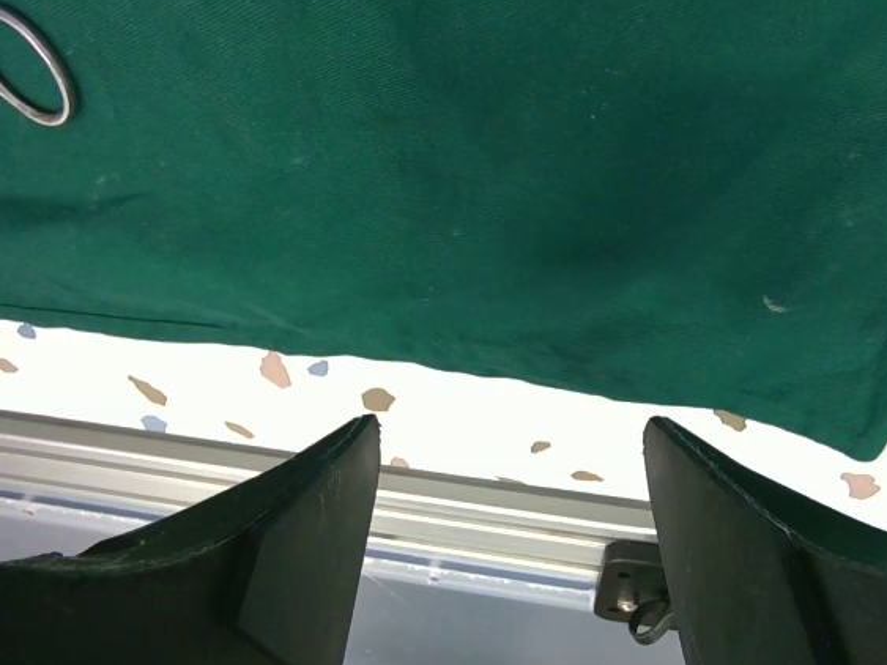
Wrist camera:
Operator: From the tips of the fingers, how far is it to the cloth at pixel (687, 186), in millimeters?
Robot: It's 71 millimeters.
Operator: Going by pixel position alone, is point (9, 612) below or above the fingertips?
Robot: In the picture, point (9, 612) is below the fingertips.
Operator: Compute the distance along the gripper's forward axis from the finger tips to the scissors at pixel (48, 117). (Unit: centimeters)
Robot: 6.8 centimeters forward.
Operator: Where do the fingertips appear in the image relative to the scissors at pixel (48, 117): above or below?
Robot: The fingertips appear below the scissors at pixel (48, 117) in the image.
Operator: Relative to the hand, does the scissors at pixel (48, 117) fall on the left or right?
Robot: From what I can see, left.
